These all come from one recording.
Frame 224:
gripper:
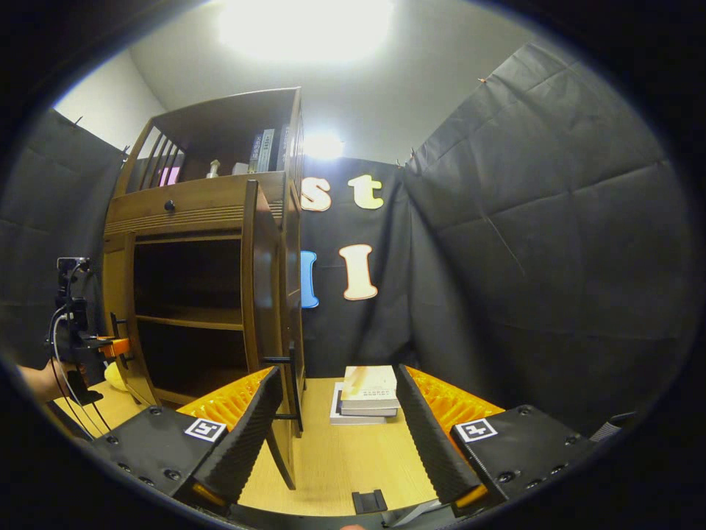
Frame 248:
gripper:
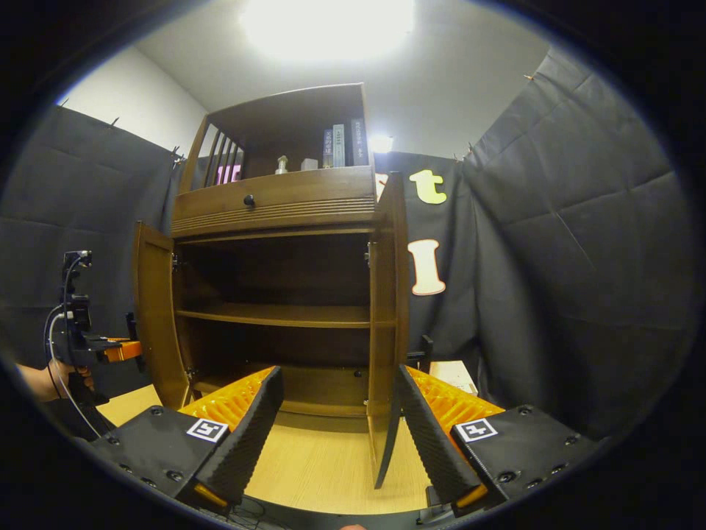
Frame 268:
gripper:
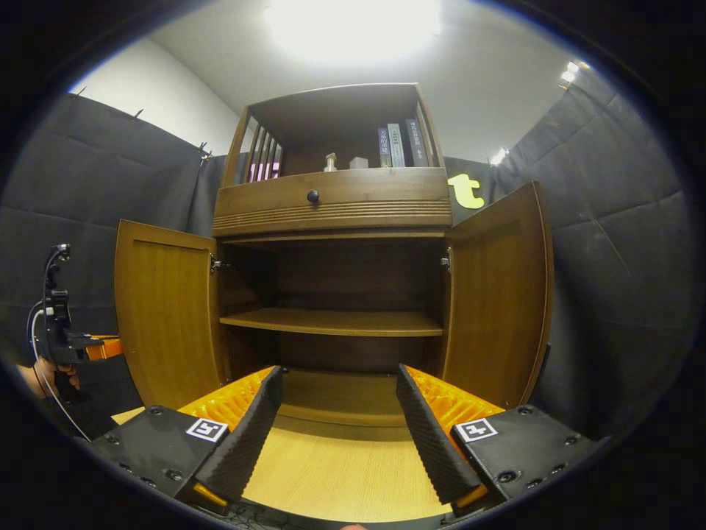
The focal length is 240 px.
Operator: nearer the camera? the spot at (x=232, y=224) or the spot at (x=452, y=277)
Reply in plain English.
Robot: That would be the spot at (x=452, y=277).
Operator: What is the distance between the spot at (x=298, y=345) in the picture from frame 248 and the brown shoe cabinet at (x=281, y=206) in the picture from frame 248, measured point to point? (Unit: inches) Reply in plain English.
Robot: Approximately 25.9 inches.
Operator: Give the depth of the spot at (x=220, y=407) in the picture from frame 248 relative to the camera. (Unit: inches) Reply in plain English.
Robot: It's about 3.4 inches away.
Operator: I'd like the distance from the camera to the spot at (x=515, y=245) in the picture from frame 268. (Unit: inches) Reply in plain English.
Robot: Roughly 8.6 inches.
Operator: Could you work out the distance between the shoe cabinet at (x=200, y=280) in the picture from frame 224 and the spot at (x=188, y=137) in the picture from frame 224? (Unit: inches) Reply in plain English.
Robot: Approximately 26.9 inches.
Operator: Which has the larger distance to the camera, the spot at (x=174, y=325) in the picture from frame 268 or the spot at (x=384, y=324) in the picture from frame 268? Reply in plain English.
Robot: The spot at (x=384, y=324) in the picture from frame 268 lies farther out.
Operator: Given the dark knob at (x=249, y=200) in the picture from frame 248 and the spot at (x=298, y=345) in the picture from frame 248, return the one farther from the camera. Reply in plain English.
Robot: I'd go with the spot at (x=298, y=345) in the picture from frame 248.
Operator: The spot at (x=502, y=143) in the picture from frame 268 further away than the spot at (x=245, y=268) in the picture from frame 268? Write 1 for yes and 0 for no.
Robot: 1
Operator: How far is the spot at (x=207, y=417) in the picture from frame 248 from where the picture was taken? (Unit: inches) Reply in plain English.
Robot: Roughly 3.0 inches from the viewpoint.
